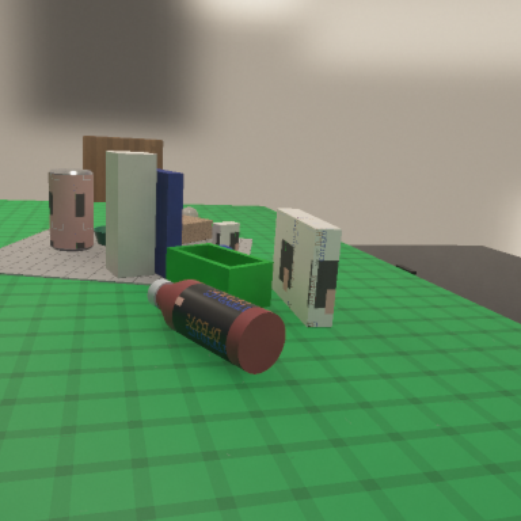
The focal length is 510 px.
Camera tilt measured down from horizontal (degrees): 13
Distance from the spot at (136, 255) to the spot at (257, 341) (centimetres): 30.2
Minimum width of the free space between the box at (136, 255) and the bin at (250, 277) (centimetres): 5.9
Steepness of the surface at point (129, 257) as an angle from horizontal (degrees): 90
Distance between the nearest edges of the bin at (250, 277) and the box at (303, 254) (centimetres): 2.2
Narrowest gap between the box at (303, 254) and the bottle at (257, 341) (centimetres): 8.6
